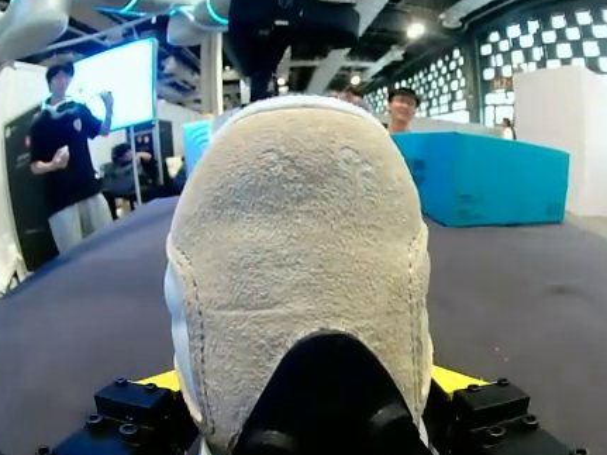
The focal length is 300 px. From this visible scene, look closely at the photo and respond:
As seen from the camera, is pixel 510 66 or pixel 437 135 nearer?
pixel 437 135

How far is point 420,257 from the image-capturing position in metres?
0.074

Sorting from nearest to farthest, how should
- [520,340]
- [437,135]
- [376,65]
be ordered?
[520,340] → [437,135] → [376,65]

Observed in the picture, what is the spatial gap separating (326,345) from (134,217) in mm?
697

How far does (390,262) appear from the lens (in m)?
0.069

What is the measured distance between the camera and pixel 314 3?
7.48 inches

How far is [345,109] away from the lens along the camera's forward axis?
0.076m

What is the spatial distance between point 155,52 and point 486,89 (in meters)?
5.997

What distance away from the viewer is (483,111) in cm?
502.9

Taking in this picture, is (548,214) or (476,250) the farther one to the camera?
(548,214)

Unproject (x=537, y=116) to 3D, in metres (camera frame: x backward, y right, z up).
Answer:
(-3.866, 4.167, 2.174)

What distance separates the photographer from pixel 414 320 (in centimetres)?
6.9

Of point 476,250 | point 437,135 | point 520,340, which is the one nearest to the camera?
point 520,340

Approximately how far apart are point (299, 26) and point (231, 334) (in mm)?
232

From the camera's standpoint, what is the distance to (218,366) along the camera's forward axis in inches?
2.50

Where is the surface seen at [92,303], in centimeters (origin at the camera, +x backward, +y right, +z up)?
(-22.5, -20.4, -6.6)

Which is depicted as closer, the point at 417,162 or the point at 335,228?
the point at 335,228

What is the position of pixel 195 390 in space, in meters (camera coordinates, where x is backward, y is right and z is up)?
(-0.065, -0.029, -0.042)

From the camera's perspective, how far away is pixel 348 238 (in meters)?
0.067

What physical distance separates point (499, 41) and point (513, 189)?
6.478 meters

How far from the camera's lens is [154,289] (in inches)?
9.91

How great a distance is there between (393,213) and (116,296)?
0.273 meters

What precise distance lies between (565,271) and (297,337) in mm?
329
